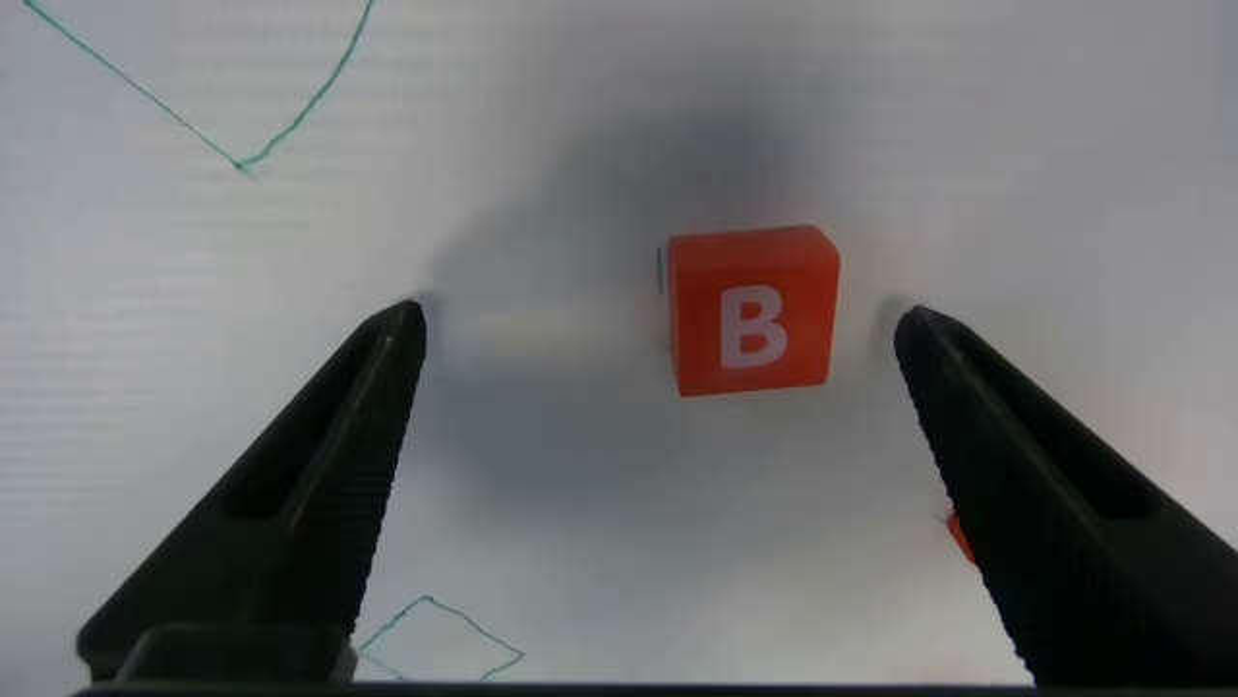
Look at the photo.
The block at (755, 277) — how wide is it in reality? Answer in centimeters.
3.0 cm

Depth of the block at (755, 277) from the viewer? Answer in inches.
4.4 in

